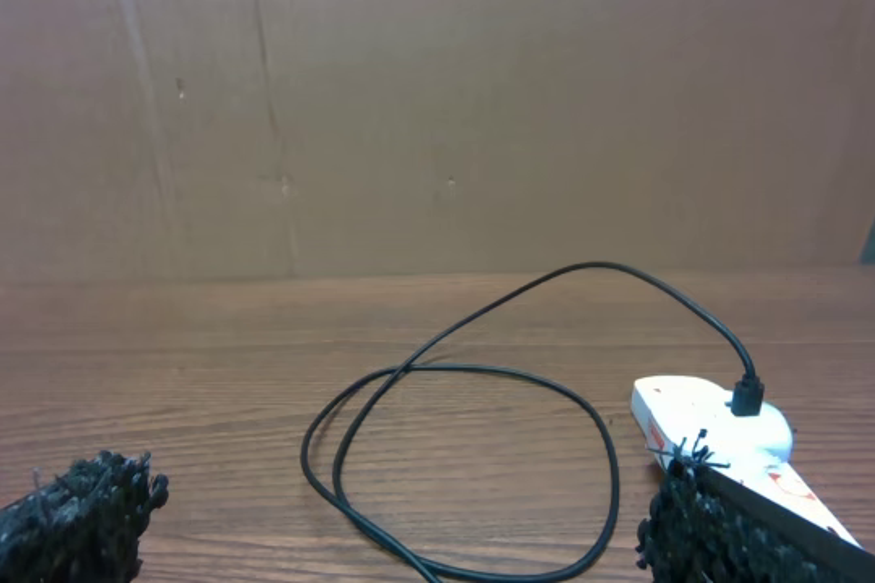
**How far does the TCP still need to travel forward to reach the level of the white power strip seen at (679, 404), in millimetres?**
The white power strip seen at (679, 404): 193 mm.

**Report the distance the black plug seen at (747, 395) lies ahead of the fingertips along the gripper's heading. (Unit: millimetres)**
About 166 mm along the axis.

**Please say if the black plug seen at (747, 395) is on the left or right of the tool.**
Right, that's it.

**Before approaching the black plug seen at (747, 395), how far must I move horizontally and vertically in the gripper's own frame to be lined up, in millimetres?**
Move 187 mm right and 102 mm down.

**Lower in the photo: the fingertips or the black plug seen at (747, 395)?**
In the photo, the fingertips appear lower than the black plug seen at (747, 395).

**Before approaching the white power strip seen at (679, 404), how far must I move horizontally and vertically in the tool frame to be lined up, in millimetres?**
You'd move 167 mm right and 127 mm down.

